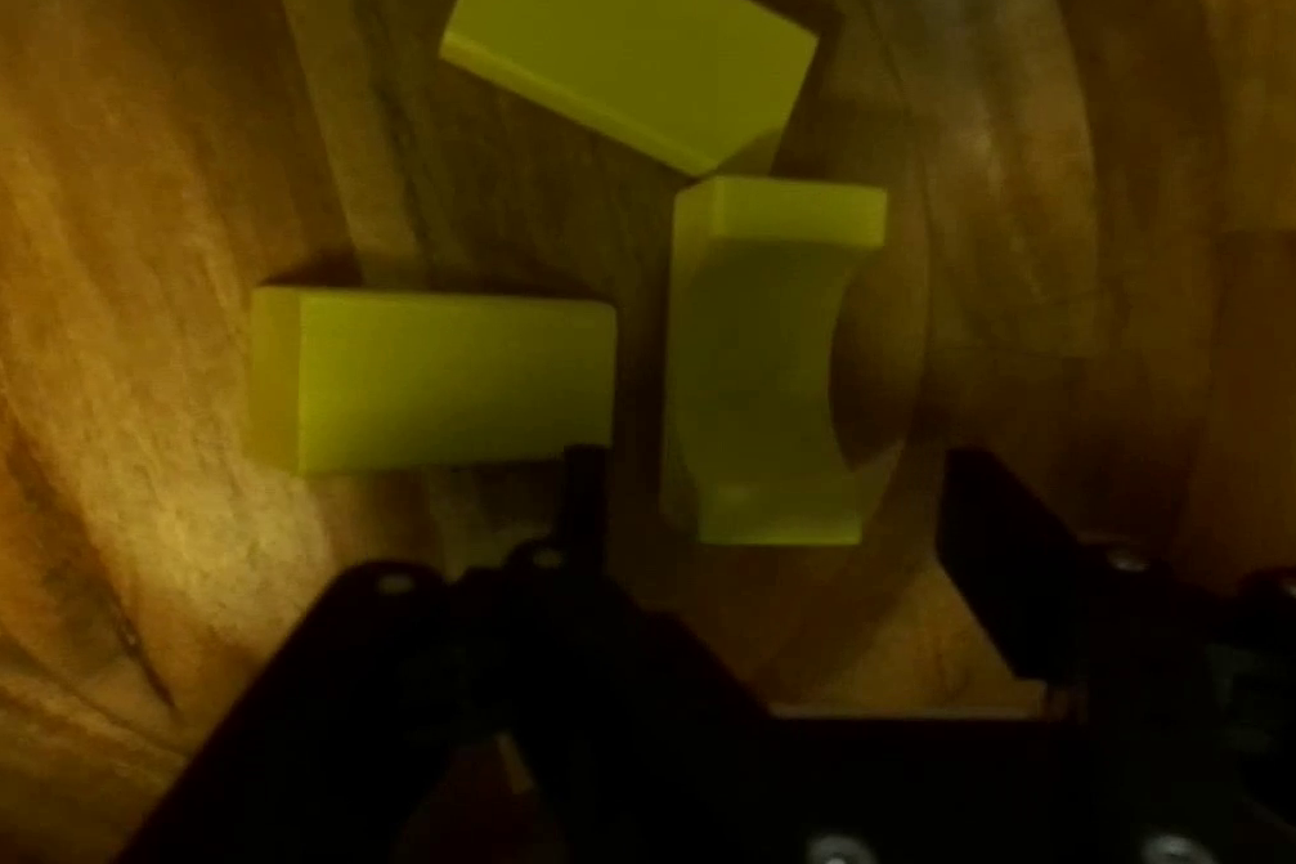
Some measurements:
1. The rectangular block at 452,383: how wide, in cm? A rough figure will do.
3 cm
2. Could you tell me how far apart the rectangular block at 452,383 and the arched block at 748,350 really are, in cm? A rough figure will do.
5 cm
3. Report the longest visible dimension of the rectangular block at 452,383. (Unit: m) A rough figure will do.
0.06 m
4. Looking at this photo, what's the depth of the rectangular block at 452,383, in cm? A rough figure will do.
16 cm
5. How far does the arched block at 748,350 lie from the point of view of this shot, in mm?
173 mm
